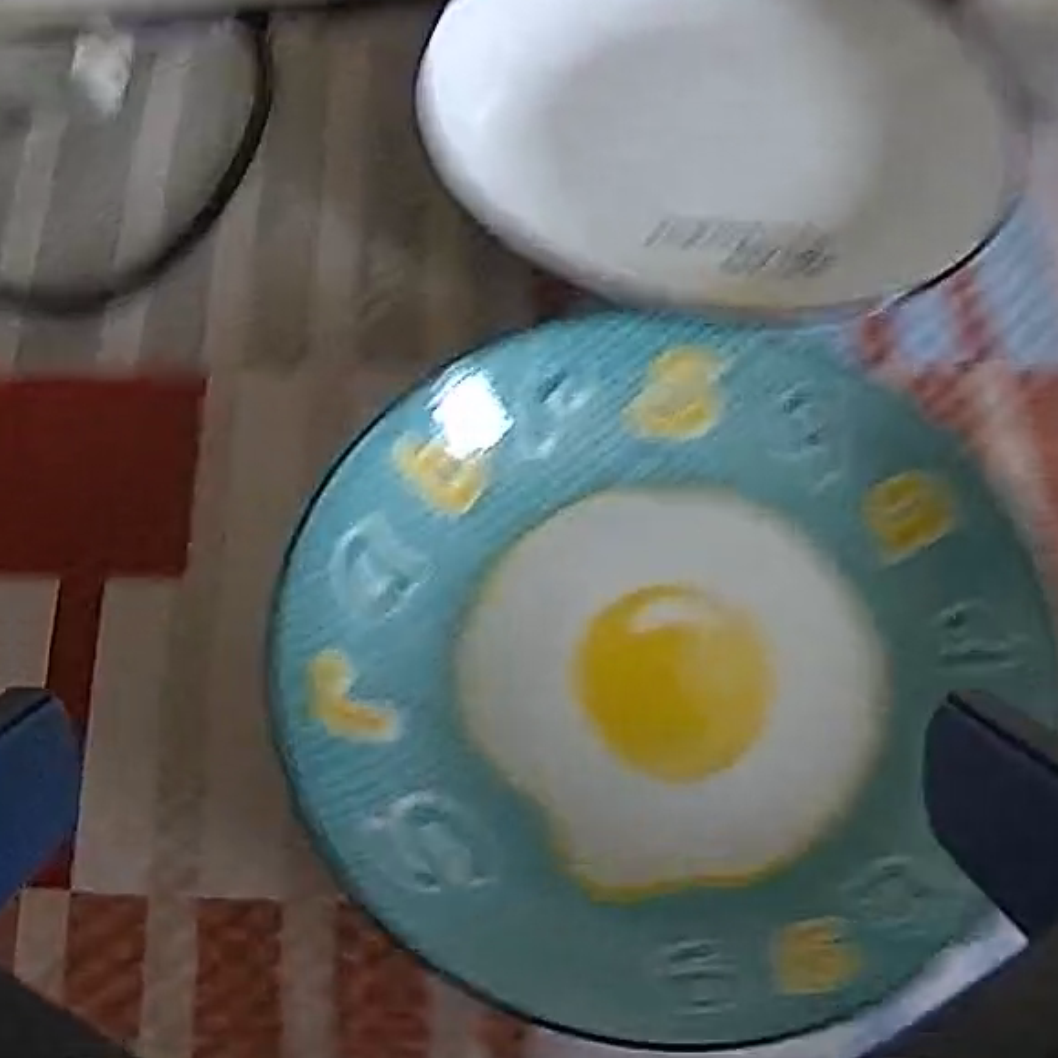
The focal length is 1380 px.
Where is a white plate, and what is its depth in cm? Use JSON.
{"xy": [722, 110], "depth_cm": 49.3}
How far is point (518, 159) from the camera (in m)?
0.460
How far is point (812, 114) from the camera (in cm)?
48.6
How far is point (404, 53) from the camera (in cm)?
51.5
